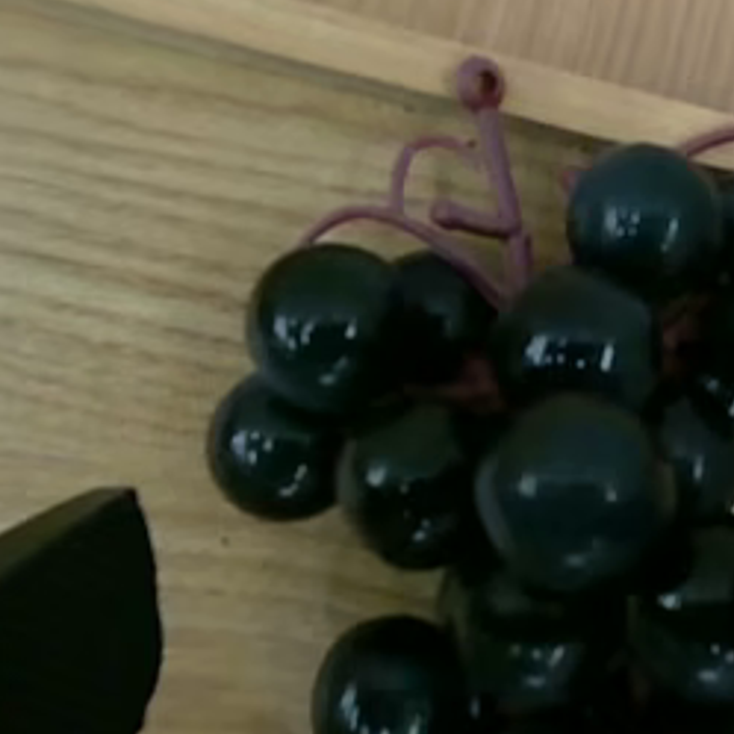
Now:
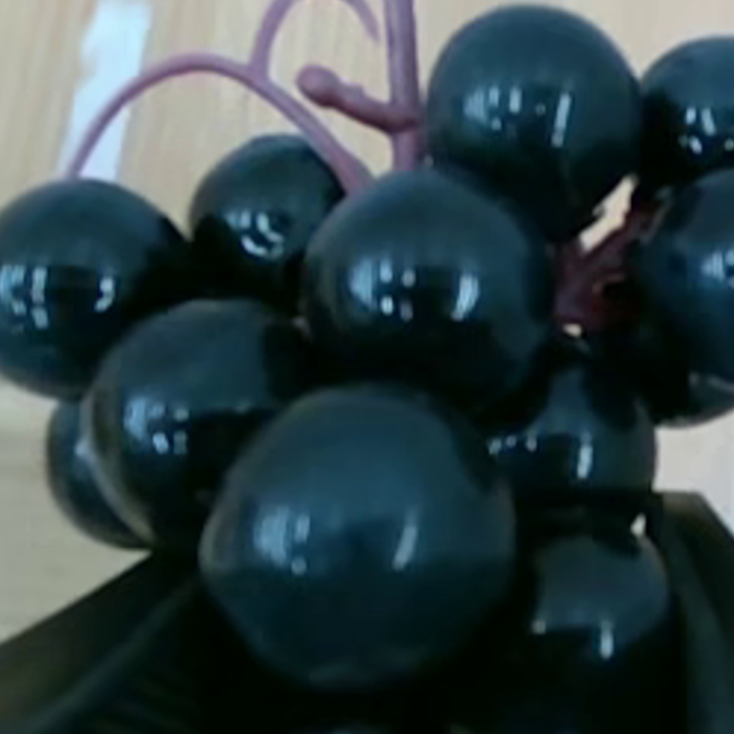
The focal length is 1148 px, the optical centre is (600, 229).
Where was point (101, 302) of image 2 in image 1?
on the gripper
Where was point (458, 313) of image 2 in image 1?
moved
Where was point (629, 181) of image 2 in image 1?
moved
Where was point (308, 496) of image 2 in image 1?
on the gripper
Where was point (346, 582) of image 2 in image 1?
on the gripper
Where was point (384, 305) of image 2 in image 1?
moved
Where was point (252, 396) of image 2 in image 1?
on the gripper
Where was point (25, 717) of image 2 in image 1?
on the gripper
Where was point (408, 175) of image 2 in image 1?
on the gripper
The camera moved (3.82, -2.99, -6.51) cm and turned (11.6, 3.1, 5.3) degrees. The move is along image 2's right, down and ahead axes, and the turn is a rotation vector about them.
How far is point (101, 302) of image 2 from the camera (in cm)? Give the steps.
Match in image 1: it moves with the camera, so can't triangulate
Estimated depth ~ 9.6 cm
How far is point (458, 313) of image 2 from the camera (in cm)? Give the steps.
Match in image 1: it moved, so can't triangulate
Estimated depth ~ 8.9 cm
